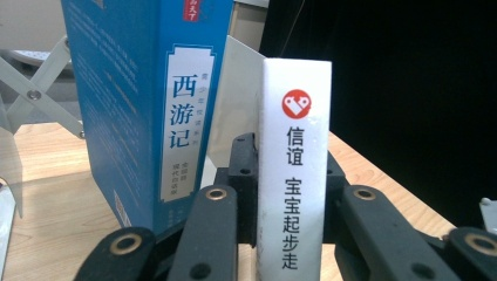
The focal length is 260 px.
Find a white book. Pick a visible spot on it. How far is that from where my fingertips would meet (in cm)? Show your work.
Where the fingertips would meet: pixel (270, 157), depth ≈ 11.4 cm
White book: pixel (284, 178), depth ≈ 7.1 cm
Ahead = object depth - fingertip depth = 7.1 - 11.4 = -4.3 cm
Right of the fingertips ≈ 0.0 cm
Down from the fingertips ≈ 0.3 cm
Total distance = √(ahead² + right² + down²) = √((-4.3)² + 0.0² + 0.3²) = 4.3 cm
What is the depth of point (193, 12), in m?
0.09
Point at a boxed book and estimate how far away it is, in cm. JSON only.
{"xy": [147, 43], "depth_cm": 9.6}
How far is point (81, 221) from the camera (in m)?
0.24
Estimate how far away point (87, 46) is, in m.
0.17
